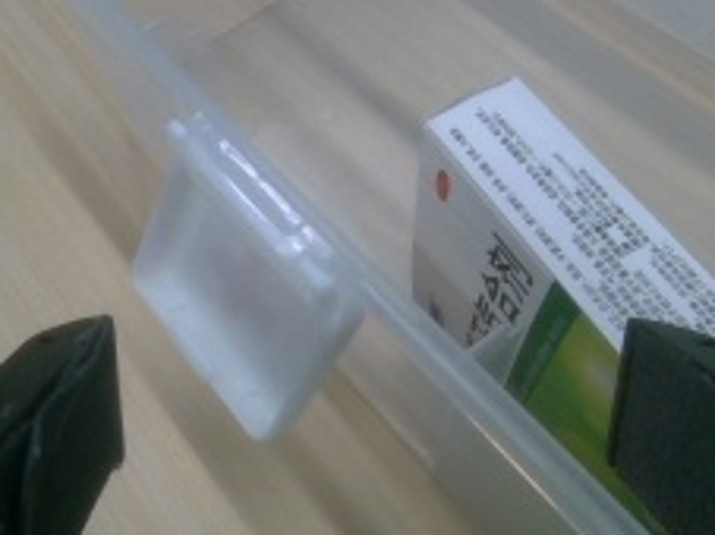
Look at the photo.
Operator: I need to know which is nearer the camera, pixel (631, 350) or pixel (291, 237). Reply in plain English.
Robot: Looking at pixel (631, 350) and pixel (291, 237), the camera sits closer to pixel (631, 350).
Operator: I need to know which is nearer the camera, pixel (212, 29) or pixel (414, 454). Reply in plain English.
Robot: Looking at pixel (212, 29) and pixel (414, 454), the camera sits closer to pixel (414, 454).
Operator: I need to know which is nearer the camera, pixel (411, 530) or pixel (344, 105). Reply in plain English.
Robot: Looking at pixel (411, 530) and pixel (344, 105), the camera sits closer to pixel (411, 530).
